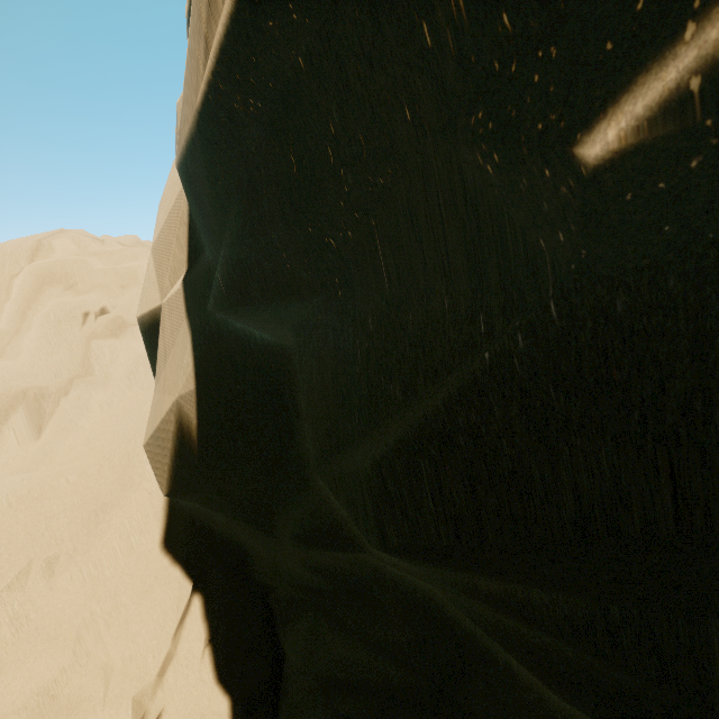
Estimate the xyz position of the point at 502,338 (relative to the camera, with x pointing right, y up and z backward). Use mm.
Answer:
(337, 49, -847)

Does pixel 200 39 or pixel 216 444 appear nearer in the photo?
pixel 200 39

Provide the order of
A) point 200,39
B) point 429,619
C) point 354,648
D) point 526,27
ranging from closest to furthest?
1. point 526,27
2. point 200,39
3. point 429,619
4. point 354,648

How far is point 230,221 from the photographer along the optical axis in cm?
187

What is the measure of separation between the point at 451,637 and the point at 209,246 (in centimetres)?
395

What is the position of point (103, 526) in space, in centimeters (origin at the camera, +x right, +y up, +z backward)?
(-415, -271, -584)

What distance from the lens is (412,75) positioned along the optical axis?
89 cm

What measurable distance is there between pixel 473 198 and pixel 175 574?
7290 mm

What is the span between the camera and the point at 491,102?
0.74 meters

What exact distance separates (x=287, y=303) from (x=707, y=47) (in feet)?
5.35

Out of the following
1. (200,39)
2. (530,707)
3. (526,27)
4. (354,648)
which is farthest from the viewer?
(354,648)

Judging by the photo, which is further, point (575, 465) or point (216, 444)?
point (216, 444)

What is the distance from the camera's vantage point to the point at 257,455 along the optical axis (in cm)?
334

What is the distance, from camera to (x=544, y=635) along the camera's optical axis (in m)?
1.58

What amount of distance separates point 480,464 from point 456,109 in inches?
35.8

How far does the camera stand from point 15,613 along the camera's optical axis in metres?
4.95

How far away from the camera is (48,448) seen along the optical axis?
623 centimetres

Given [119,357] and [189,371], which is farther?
[119,357]

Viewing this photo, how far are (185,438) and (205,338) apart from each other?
4.40ft

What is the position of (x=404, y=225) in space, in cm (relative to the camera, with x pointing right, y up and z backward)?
(14, 41, -108)

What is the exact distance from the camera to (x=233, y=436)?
3441 mm

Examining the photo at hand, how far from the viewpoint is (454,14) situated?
755 millimetres

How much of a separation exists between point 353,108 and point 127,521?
707 cm
